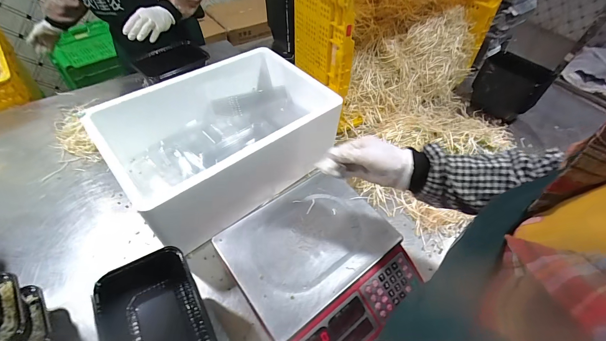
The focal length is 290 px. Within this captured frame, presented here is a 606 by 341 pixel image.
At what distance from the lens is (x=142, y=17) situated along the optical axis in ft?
2.654

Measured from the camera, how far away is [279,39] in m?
1.301

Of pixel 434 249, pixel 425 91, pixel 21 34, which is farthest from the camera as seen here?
pixel 21 34

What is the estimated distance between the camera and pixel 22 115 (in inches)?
34.96

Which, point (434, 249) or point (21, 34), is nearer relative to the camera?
point (434, 249)

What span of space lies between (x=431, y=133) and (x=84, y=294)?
0.966 meters

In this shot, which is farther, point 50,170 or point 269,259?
point 50,170

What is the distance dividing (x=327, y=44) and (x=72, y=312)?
832 millimetres

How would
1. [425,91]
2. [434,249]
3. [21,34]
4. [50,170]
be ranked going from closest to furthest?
[434,249] → [50,170] → [425,91] → [21,34]

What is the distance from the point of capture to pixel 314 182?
0.627 m

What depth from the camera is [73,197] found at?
0.705 m

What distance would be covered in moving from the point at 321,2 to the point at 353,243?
2.026ft

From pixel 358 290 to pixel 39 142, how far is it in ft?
3.114

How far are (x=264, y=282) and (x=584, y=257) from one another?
426 millimetres

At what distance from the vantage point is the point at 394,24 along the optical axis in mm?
917

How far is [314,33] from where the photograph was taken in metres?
0.842

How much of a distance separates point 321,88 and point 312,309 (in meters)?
0.500

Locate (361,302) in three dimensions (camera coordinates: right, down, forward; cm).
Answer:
(10.4, 23.7, 51.7)

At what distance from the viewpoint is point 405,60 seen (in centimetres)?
94.8

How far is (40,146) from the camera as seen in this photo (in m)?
0.814

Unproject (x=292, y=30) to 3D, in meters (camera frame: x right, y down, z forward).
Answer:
(-0.041, -0.567, 1.163)

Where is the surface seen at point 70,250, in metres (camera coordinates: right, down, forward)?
(-0.501, 0.173, 0.620)

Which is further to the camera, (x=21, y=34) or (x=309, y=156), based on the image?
(x=21, y=34)
